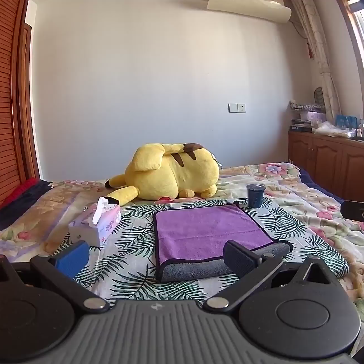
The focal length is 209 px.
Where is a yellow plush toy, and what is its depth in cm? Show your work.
Pixel: (169, 176)
Edge pixels: (124, 172), (219, 171)
Apparent size = sqrt((219 - 124)^2 + (172 - 171)^2) = 95 px
True size: about 37.1 cm
Depth = focal length * true size / apparent size = 209 * 37.1 / 95 = 81.6 cm
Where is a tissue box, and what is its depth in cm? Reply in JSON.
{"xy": [95, 225], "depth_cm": 45.8}
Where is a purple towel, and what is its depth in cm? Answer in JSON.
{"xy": [206, 232], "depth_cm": 49.9}
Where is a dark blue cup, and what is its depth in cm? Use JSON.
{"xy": [254, 196], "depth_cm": 61.0}
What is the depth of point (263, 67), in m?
1.494
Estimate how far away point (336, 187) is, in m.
1.112
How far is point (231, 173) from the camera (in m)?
1.037
